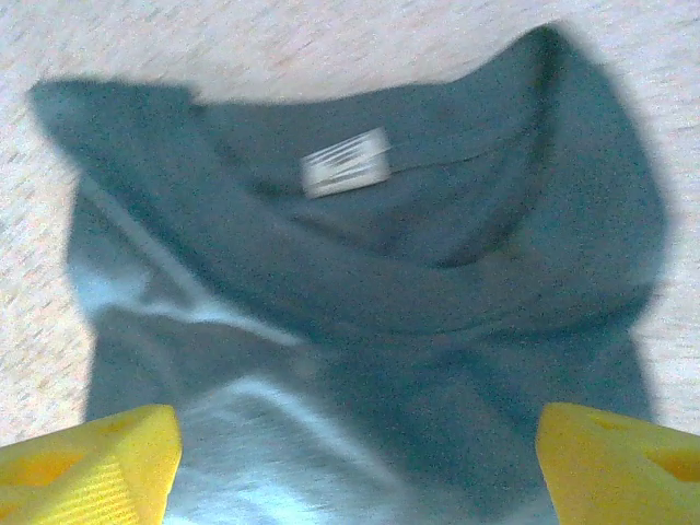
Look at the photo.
Q: Estimate the distance from the camera to the surface at [18, 79]. Reply in plain English.
A: I'd say 20.5 cm.
Q: Judging from the image, how far is the surface at [568, 442] from the surface at [18, 79]? Reply in plain English.
A: They're about 26.8 cm apart.
Q: Say whether the surface at [584, 358] is located less than 10 cm from the camera that shot this.
A: no
Q: Distance of the surface at [65, 37] from the lens? Reply in plain English.
A: About 20.6 cm from the camera.
Q: Work out how far the surface at [426, 138] is from the surface at [225, 98]. Reply in plain English.
A: Just about 9.7 cm.
Q: Which is closer to where the photo was taken from, the surface at [426, 138] or the surface at [568, 442]? Reply in plain English.
A: Closer: the surface at [568, 442]
Q: depth of the surface at [61, 168]
Reply in plain English.
A: About 20.3 cm.
Q: Find the distance between the surface at [584, 358] and the surface at [61, 168]. Reply in plain English.
A: 25.2 cm or so.
